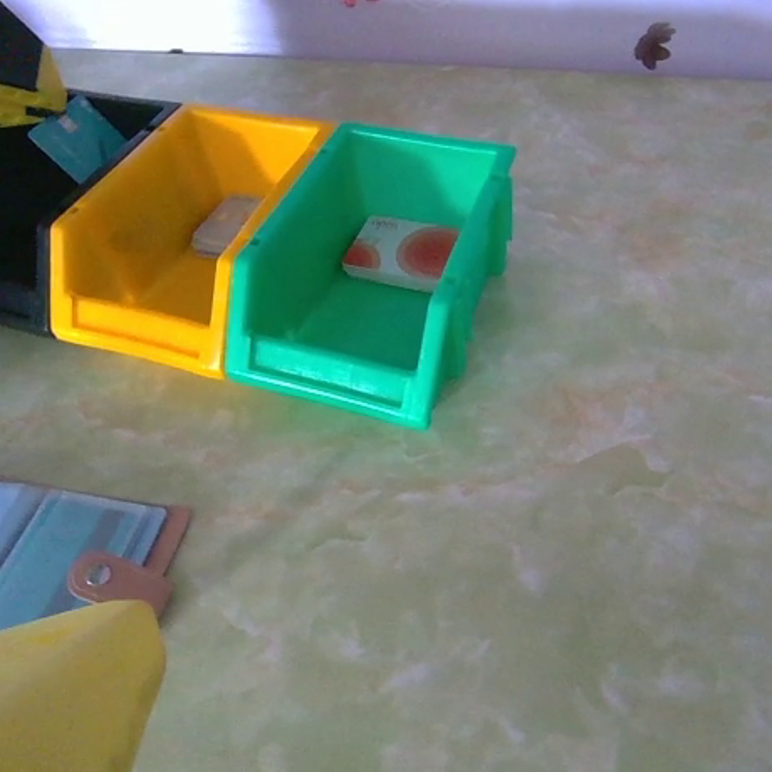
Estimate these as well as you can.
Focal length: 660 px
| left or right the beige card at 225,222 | left |
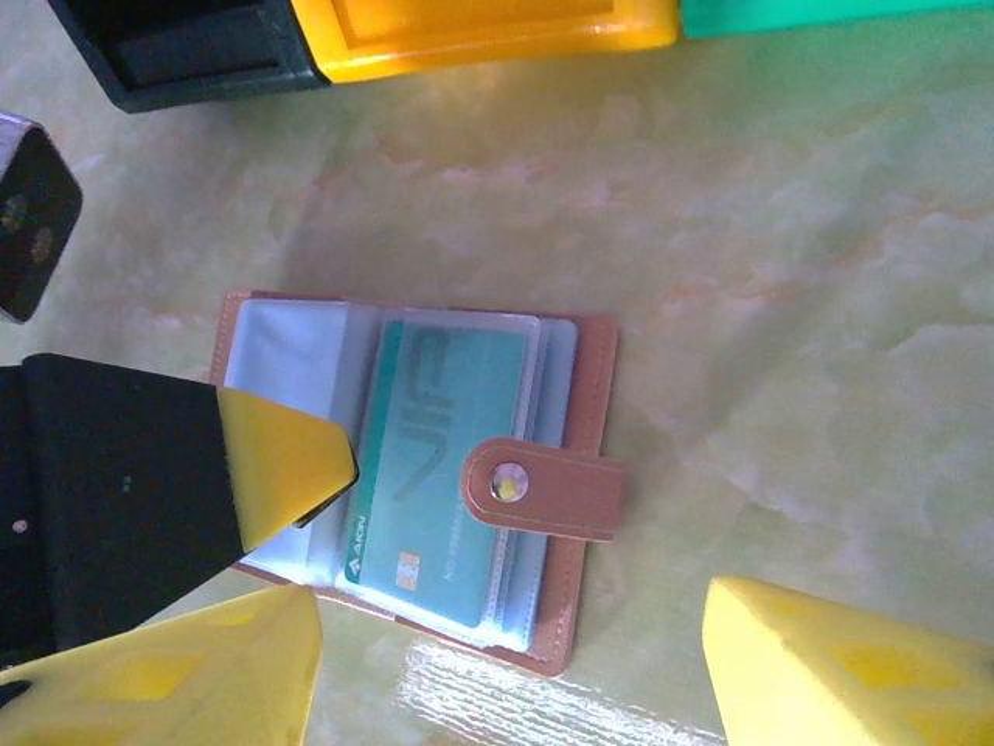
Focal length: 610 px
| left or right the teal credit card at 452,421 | left |
